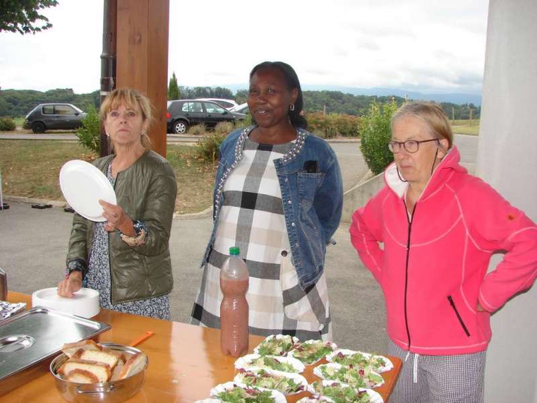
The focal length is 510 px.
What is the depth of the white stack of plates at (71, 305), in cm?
191.8
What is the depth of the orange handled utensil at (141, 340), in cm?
183.6
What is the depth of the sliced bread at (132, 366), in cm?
141.7
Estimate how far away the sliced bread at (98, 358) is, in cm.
143.6
